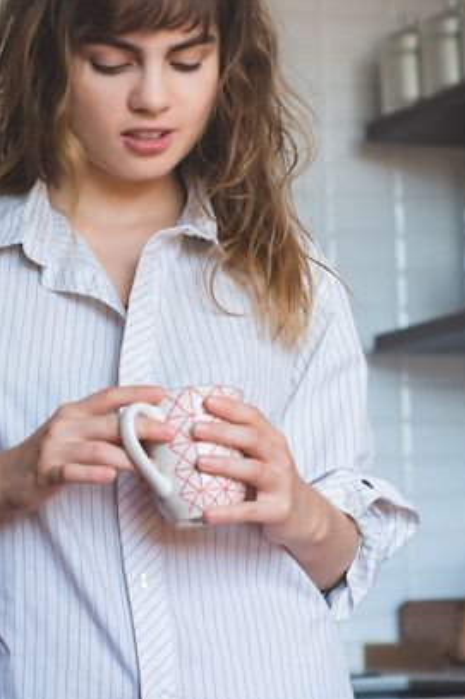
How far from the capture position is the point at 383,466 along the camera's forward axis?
3.65 metres

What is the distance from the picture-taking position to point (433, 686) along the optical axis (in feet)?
10.6

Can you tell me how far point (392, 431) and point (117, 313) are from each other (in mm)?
2586

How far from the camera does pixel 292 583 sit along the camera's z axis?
3.73 feet

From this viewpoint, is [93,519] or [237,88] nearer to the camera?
[93,519]

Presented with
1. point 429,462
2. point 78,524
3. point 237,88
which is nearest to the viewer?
point 78,524

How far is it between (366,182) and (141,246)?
2578 mm

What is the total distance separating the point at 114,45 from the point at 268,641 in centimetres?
42

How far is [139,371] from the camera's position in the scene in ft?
3.64

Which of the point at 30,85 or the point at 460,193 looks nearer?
the point at 30,85

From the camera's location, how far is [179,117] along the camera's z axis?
3.78 feet

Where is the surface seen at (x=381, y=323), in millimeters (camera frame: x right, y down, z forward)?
(336, -58, 3706)

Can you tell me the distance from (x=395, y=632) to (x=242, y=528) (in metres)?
2.56

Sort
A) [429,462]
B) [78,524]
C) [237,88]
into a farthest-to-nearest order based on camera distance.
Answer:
[429,462] > [237,88] > [78,524]

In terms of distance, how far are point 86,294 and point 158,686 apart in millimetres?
274

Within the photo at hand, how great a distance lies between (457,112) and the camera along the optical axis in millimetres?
3442

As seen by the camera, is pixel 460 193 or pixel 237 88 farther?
pixel 460 193

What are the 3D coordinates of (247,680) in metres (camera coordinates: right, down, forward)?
(0.01, 0.22, 1.08)

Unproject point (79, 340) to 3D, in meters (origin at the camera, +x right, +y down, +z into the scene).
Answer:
(-0.10, -0.01, 1.13)

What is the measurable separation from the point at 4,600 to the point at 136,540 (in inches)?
3.7

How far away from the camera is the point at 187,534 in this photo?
1.10 m

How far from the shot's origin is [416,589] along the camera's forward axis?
3.64 meters

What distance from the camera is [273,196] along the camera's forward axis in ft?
4.16
